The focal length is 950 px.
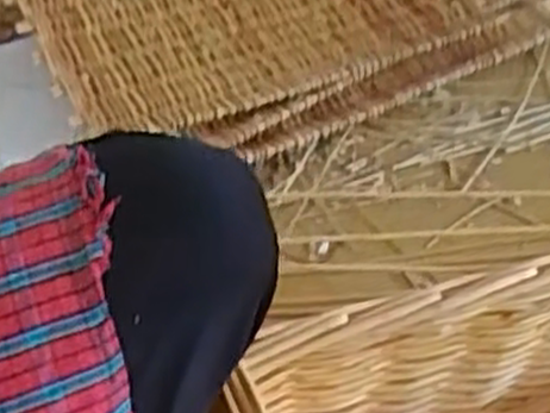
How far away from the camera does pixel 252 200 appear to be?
18.39 inches

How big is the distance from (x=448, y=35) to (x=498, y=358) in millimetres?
626

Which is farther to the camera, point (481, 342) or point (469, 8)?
point (469, 8)

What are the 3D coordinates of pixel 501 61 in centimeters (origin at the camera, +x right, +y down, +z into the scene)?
(27.6, -17.7, 115.5)

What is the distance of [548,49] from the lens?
117.3cm

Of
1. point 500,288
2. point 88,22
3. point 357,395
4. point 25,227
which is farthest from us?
point 88,22

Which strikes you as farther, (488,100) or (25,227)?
(488,100)

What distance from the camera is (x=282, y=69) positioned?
1.078 meters

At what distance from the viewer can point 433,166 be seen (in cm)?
108.4

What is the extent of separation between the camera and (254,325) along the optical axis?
1.470 feet

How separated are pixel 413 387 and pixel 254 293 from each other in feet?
0.703

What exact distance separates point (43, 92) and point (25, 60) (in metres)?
0.049

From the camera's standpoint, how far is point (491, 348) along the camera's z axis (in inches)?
23.91

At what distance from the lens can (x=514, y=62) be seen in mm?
1157

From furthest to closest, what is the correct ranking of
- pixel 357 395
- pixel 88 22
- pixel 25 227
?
pixel 88 22 → pixel 357 395 → pixel 25 227

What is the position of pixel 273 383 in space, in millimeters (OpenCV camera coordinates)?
(-1, 100, 545)

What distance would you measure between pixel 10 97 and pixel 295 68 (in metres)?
0.329

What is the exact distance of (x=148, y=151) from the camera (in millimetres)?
463

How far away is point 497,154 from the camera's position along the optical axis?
3.551 ft

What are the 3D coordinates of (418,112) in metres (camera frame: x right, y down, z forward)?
(0.167, -0.110, 1.108)

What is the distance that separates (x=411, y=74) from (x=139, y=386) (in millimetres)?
772

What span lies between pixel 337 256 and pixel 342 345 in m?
0.503
